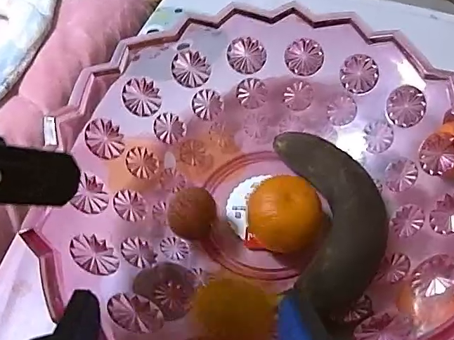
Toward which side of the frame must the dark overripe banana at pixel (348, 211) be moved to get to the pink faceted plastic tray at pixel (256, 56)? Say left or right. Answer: Left
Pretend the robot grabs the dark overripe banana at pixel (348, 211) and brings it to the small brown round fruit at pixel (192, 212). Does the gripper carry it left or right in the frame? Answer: Left
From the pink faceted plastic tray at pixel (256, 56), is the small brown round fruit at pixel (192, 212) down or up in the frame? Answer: Down
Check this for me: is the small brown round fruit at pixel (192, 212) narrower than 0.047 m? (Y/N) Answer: Y
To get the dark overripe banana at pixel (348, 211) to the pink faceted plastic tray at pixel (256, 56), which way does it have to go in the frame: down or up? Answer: Up
